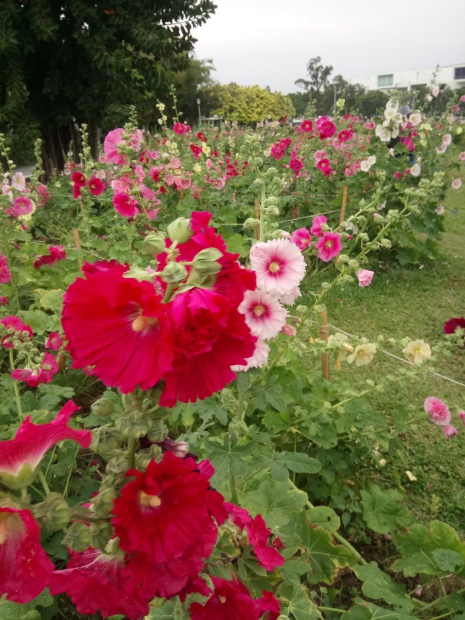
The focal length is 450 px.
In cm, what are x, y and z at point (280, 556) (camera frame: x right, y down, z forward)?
(10, 50, 92)

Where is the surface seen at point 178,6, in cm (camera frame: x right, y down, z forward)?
(-122, -686, 1020)

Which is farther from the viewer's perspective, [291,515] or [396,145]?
[396,145]

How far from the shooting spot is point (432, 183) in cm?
215

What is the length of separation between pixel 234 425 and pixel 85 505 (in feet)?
1.91

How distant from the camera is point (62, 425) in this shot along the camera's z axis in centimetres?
61

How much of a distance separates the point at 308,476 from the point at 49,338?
1.38 metres

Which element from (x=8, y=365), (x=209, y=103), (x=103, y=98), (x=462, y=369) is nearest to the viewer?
(x=8, y=365)

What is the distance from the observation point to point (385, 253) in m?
5.48

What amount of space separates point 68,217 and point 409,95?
13.9 meters

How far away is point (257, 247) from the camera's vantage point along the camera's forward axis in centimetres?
112

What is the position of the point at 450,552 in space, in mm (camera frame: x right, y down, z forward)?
(704, 782, 1458)

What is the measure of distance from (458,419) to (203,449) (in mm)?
2137

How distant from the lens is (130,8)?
30.9 feet

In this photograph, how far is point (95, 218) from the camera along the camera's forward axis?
507cm

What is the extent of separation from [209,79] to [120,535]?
37.9m

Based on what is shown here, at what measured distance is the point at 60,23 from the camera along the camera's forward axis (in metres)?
9.23

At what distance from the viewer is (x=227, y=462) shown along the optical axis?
4.10 ft

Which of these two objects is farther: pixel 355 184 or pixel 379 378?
pixel 355 184

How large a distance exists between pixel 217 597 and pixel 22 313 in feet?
7.44

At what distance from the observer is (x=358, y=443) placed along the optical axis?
2199 millimetres

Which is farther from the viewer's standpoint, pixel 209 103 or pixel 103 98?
pixel 209 103

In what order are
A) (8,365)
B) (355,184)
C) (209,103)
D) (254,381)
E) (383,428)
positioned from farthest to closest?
1. (209,103)
2. (355,184)
3. (8,365)
4. (383,428)
5. (254,381)
